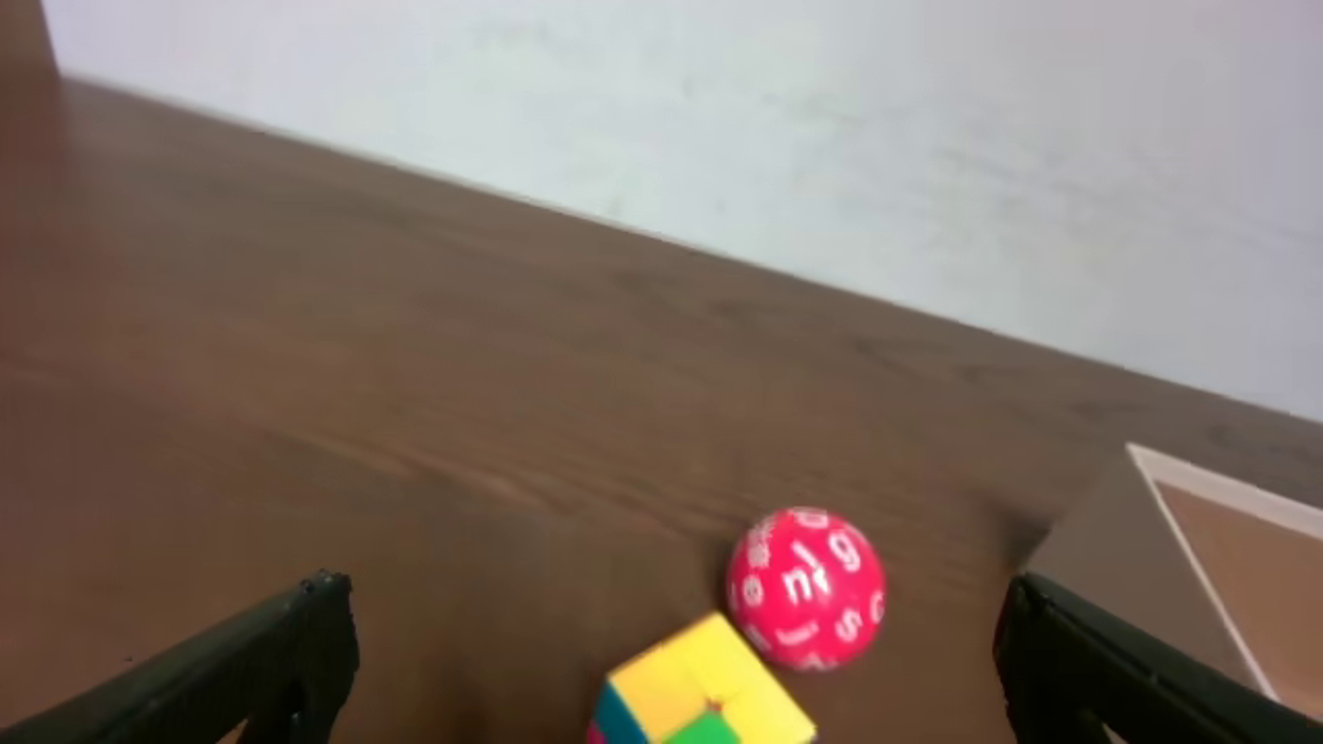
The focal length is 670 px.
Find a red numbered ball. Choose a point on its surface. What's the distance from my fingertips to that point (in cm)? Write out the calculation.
Where the fingertips would meet: pixel (659, 610), depth ≈ 9.5 cm
Red numbered ball: pixel (807, 579), depth ≈ 25.0 cm
Forward = object depth - fingertip depth = 25.0 - 9.5 = 15.5 cm
Right of the fingertips ≈ 5.4 cm
Down from the fingertips ≈ 4.3 cm
Straight-line distance = √(forward² + right² + down²) = √(15.5² + 5.4² + 4.3²) = 17.0 cm
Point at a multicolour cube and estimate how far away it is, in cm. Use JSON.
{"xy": [695, 693], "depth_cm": 20.8}
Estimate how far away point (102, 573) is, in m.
0.243
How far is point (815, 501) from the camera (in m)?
0.374
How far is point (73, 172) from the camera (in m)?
0.457
